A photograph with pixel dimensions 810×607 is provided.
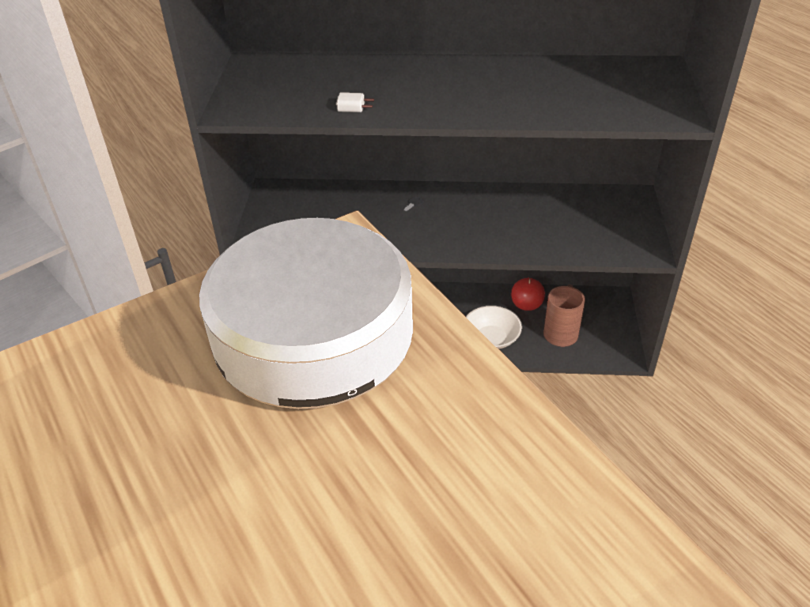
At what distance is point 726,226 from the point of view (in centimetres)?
179.0

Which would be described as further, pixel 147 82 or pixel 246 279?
pixel 147 82

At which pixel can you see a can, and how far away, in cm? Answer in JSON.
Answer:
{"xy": [308, 312], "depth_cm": 30.4}

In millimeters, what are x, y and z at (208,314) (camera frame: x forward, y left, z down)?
(308, 76, 4)

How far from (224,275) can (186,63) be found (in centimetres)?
89.0

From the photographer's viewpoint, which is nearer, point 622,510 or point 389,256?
point 622,510

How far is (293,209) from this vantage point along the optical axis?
1.434 m

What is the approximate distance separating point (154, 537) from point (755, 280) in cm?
160.9

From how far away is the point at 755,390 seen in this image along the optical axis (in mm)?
1443

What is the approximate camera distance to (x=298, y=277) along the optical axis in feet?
1.046

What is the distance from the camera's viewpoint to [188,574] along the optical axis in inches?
10.43

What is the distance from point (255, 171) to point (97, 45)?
53.86 inches

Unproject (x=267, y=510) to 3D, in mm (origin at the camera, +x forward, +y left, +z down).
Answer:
(282, 48, 73)

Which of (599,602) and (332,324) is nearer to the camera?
(599,602)

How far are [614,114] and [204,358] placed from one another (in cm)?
96.0

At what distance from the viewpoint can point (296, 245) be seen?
33.4 centimetres

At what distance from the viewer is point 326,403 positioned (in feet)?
1.014

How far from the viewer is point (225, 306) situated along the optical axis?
12.12 inches
